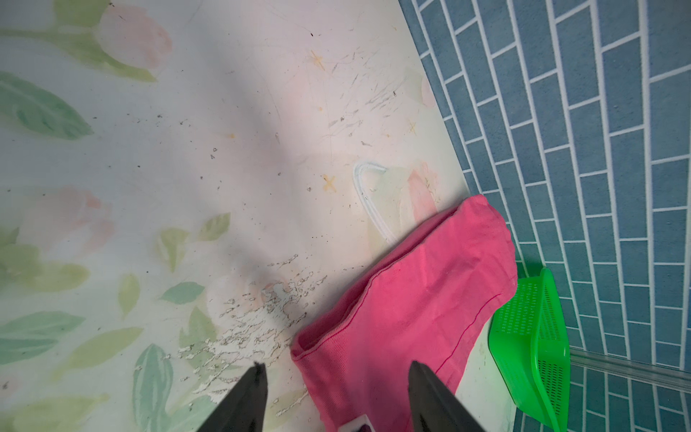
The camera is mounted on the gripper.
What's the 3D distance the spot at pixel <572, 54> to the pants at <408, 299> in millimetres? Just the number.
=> 428
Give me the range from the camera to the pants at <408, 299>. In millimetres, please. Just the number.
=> 349
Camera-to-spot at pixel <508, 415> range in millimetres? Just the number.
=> 652
